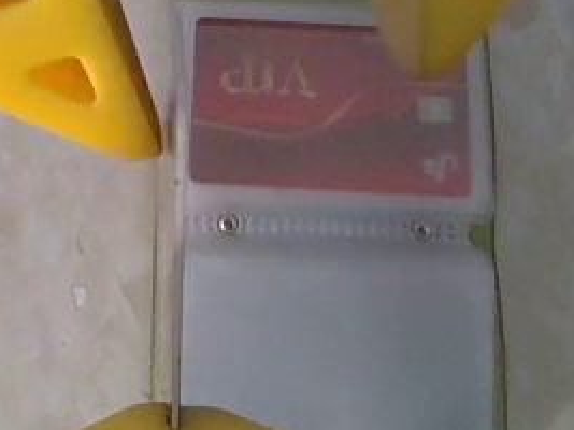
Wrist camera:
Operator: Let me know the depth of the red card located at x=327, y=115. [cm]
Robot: 26.3 cm
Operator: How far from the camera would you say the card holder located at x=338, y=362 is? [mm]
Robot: 258 mm
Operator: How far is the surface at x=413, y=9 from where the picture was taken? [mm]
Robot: 81 mm
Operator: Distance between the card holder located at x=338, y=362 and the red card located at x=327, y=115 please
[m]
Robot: 0.074 m
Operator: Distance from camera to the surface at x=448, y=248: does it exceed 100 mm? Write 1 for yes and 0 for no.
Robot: 1
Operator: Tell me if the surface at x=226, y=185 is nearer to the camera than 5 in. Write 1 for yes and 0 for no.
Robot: 0
